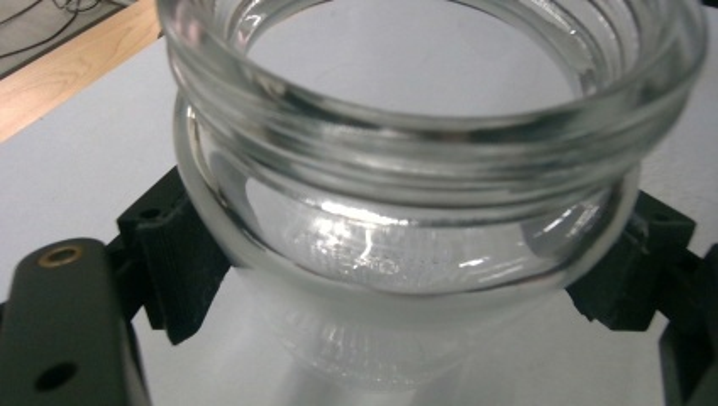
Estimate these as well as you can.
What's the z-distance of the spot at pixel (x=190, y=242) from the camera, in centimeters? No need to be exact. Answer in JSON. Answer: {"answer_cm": 8}
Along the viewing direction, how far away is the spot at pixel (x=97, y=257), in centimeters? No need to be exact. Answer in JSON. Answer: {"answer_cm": 7}
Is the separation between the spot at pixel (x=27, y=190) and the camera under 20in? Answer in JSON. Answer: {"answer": true}
